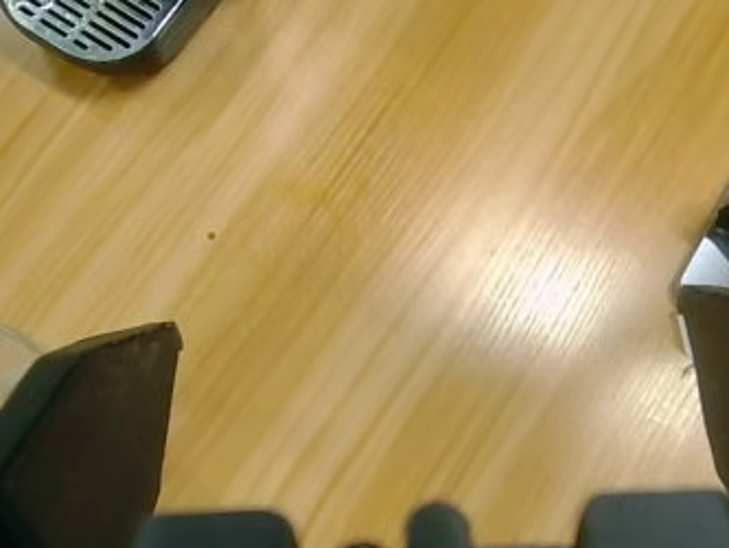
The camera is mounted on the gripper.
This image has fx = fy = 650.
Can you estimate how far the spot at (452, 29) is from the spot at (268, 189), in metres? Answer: Around 0.137 m, point to point.
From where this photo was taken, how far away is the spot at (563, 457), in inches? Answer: Maybe 12.5 in.
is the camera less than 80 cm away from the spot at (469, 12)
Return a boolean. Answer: True
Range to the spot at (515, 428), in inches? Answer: 12.7 in or so.
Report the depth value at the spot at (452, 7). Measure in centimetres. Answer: The depth is 38.3 cm.
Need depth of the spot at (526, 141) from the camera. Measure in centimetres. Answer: It's roughly 36.4 cm from the lens.
